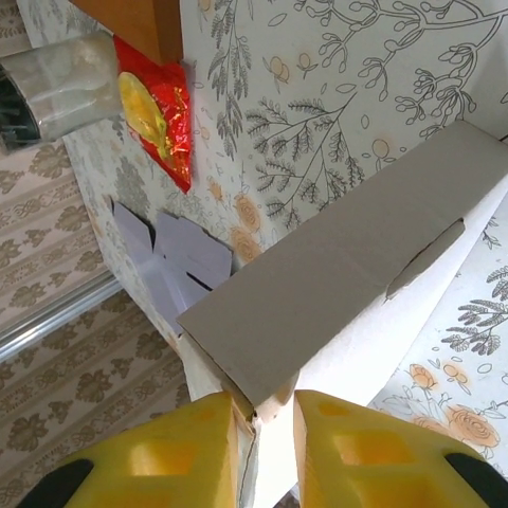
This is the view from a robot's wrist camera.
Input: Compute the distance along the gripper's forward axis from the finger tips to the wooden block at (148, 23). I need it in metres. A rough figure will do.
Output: 0.21 metres
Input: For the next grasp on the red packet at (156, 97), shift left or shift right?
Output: left
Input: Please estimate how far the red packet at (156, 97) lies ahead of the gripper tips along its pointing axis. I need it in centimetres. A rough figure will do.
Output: 23 centimetres
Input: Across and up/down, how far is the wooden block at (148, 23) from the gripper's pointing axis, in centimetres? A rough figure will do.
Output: left by 7 centimetres and up by 9 centimetres
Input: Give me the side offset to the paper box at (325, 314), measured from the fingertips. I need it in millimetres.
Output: right by 14 millimetres
